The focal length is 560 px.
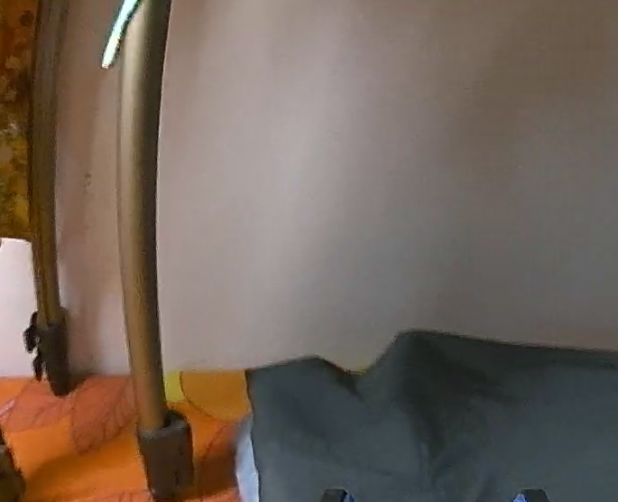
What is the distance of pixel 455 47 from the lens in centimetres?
25.7

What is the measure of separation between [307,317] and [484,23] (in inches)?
7.51

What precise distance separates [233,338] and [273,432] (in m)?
0.113

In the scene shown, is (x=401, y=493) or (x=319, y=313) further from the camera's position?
(x=319, y=313)

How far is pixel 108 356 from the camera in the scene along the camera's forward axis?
30.9cm

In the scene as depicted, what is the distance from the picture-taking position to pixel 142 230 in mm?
180

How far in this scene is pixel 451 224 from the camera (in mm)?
313

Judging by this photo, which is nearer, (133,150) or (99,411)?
(133,150)

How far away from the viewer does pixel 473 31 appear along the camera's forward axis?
254mm

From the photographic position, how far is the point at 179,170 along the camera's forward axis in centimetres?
26.8

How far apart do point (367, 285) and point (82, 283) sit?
0.163m

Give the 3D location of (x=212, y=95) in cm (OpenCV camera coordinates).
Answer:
(-4.7, -7.3, 25.1)

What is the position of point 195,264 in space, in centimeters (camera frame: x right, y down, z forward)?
(-6.1, 0.5, 29.5)

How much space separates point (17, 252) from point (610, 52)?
0.333 m

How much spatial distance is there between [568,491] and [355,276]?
16.9 cm

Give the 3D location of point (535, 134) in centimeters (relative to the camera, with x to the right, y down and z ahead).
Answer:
(12.3, -6.9, 29.0)

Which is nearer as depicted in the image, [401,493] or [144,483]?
[401,493]

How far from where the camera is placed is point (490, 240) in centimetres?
32.3

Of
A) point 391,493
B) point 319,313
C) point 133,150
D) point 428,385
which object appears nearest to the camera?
point 133,150

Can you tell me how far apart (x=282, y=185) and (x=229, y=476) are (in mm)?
149

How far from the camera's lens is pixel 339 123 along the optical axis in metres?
0.270

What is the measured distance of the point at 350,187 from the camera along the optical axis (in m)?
0.289

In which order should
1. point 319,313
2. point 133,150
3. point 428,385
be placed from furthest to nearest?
point 319,313 → point 428,385 → point 133,150
